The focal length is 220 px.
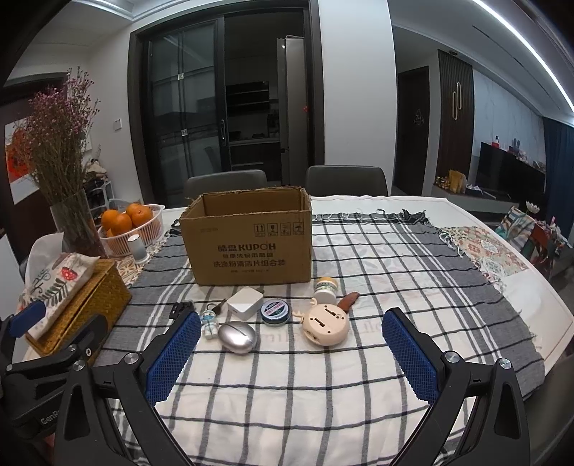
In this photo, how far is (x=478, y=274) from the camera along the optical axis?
1.302ft

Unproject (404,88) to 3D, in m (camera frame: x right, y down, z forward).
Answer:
(1.860, -2.597, 2.564)

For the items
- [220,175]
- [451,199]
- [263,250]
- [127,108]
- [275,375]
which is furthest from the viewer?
[451,199]

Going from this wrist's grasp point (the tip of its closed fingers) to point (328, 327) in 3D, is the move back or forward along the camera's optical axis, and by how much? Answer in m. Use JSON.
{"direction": "forward", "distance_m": 0.165}

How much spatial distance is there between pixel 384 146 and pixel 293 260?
1555mm

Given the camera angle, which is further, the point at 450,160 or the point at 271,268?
the point at 450,160

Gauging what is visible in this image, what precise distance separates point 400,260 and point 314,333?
0.986ft

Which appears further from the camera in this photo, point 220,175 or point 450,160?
point 450,160

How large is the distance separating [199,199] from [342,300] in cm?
35.5

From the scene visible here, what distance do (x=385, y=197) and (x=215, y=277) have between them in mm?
744

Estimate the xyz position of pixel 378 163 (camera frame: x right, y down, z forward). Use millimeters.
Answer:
(700, -665, 1569)

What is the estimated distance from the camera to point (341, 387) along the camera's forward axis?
24.1cm

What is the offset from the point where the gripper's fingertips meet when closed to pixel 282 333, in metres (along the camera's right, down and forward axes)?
(-0.013, 0.098, 0.196)

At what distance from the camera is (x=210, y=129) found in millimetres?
1472

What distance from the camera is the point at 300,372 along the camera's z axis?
26.5cm

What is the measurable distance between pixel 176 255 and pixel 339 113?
1450 millimetres

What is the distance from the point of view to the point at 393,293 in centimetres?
38.4

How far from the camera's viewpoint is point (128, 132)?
127.4 centimetres

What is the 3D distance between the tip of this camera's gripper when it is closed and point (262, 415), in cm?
19.1

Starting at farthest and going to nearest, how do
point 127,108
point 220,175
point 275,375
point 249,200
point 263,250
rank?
1. point 127,108
2. point 220,175
3. point 249,200
4. point 263,250
5. point 275,375

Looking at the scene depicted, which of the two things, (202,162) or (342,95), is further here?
(202,162)

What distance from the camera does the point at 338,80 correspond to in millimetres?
1224

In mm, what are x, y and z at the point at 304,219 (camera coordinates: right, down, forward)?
(21, -44, 345)

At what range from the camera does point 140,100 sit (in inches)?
48.15

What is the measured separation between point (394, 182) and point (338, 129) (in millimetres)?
2570

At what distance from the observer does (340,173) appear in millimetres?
891

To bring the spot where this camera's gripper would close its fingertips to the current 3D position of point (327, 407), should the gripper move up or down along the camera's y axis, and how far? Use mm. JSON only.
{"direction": "down", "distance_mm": 162}
